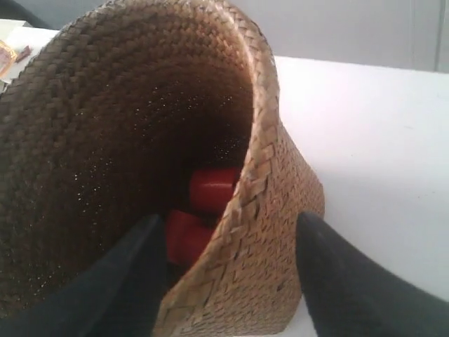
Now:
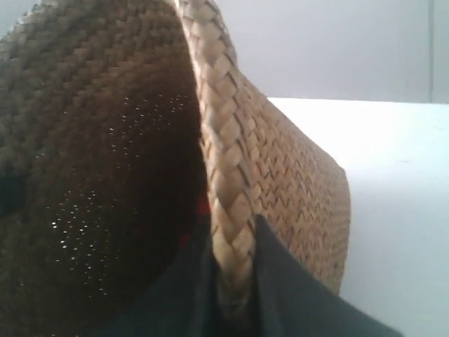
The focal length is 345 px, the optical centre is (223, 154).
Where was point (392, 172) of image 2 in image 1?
[392, 127]
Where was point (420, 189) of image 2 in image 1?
[416, 143]
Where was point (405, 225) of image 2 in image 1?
[398, 176]
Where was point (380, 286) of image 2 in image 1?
[369, 228]
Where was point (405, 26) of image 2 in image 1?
out of view
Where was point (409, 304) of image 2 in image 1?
[393, 244]
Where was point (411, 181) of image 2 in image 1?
[408, 136]
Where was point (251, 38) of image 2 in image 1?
out of view
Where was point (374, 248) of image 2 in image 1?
[368, 196]
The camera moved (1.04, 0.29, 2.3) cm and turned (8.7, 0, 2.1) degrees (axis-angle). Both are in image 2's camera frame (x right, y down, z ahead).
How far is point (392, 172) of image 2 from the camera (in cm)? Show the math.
Match in image 1: (392, 127)
Lens distortion: small
Corrected for the turn = (392, 127) rotated by (-8.7, 0, -2.1) degrees = (392, 173)
Shift in y = 173 − 172 = 1 px, too small to triangulate
Estimated depth ≈ 38.1 cm
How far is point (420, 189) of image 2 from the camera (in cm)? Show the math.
Match in image 1: (416, 143)
Lens distortion: small
Corrected for the turn = (416, 143) rotated by (-8.7, 0, -2.1) degrees = (417, 188)
Shift in x = 417 − 420 = -3 px, too small to triangulate
Estimated depth ≈ 35.9 cm
